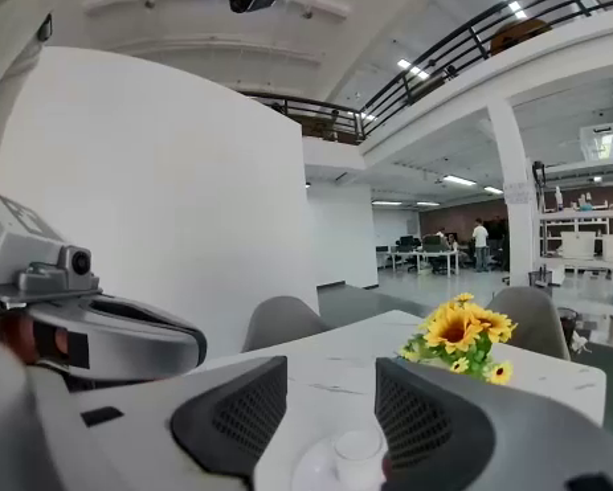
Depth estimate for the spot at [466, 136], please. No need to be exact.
8 ft.
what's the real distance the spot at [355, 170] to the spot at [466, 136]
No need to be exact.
6 ft.
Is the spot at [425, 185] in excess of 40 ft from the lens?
No.
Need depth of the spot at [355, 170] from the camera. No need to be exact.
11 ft.
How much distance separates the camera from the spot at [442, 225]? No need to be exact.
19 ft.
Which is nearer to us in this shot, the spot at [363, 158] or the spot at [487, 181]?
The spot at [363, 158].
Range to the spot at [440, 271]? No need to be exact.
17 ft.
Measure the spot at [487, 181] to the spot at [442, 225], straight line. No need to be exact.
7 ft.
